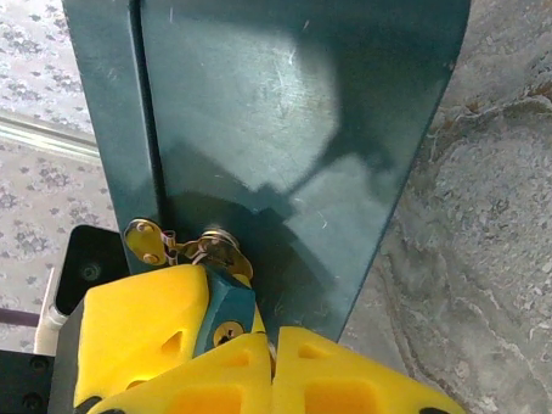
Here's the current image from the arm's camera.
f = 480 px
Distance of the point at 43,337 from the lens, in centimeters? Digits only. 19.0
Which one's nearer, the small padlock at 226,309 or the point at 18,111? small padlock at 226,309
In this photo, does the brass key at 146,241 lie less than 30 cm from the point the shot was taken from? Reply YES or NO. YES.
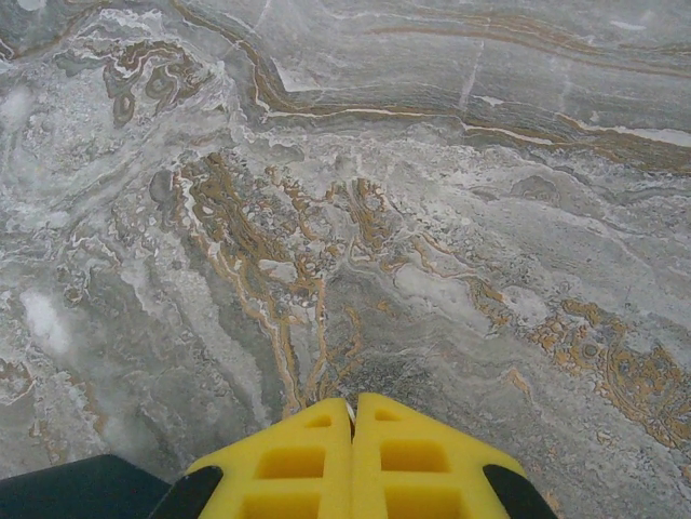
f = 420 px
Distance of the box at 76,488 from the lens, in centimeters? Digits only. 13.0
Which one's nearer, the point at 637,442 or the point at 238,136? point at 637,442
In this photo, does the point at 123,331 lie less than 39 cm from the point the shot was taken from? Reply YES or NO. YES.
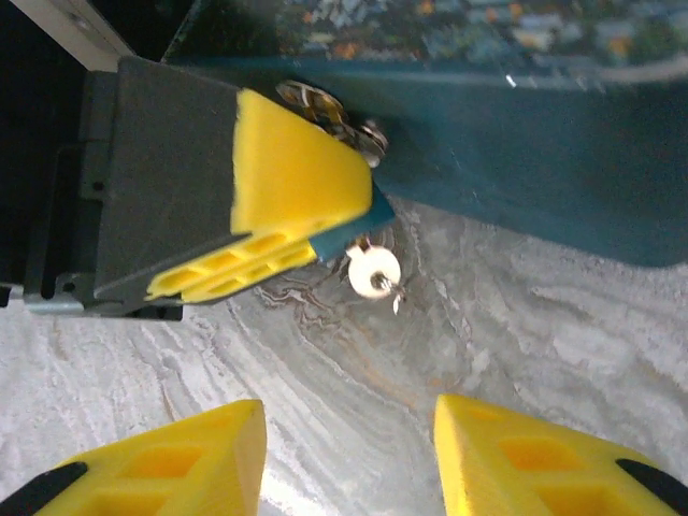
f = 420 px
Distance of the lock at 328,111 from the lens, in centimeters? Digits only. 11.2
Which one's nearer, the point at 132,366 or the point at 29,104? point at 29,104
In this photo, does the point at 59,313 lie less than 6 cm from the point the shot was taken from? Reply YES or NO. NO.
